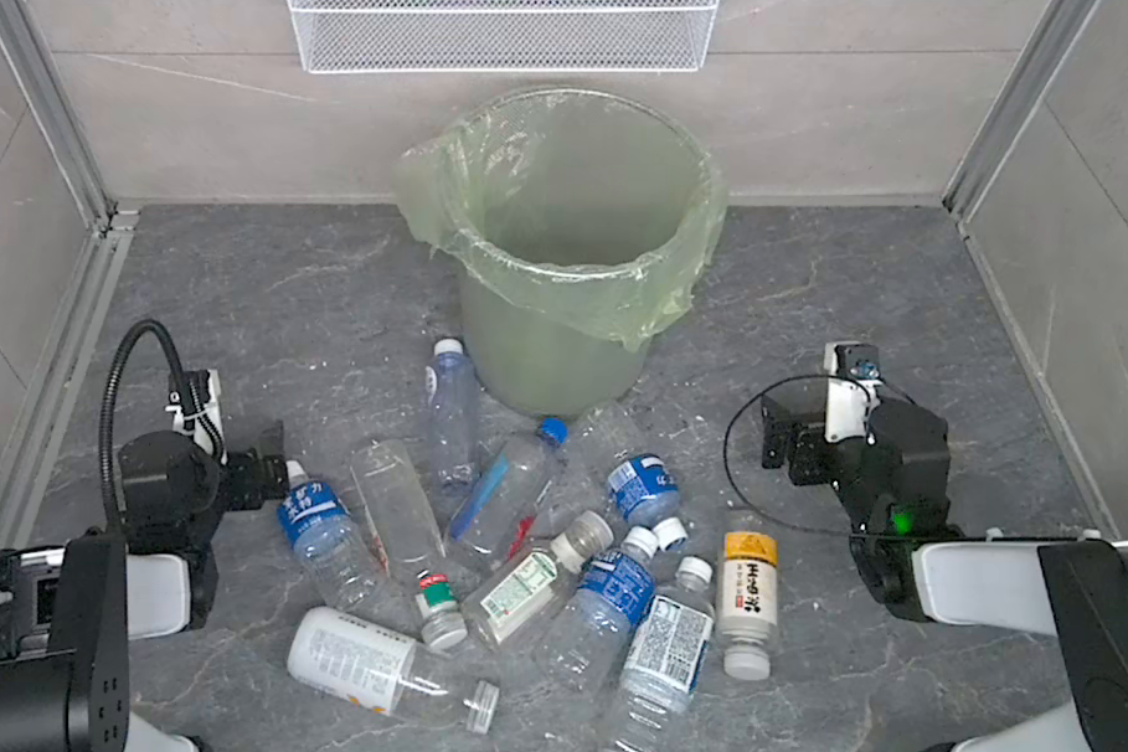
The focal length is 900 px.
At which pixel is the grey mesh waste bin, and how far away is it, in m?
(541, 361), 0.872 m
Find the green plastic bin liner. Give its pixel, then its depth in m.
(591, 204), 1.045 m
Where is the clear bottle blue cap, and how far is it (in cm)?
(513, 477), 95.7 cm
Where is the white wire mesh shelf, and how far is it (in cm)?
(495, 1), 95.3 cm
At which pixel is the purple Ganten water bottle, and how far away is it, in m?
(452, 392), 1.028 m
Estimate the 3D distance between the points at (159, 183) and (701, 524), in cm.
83.3
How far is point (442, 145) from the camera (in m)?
0.890
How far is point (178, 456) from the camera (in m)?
0.741
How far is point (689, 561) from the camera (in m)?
0.871
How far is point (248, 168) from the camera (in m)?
1.224
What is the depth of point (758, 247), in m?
1.189
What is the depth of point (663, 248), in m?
0.799
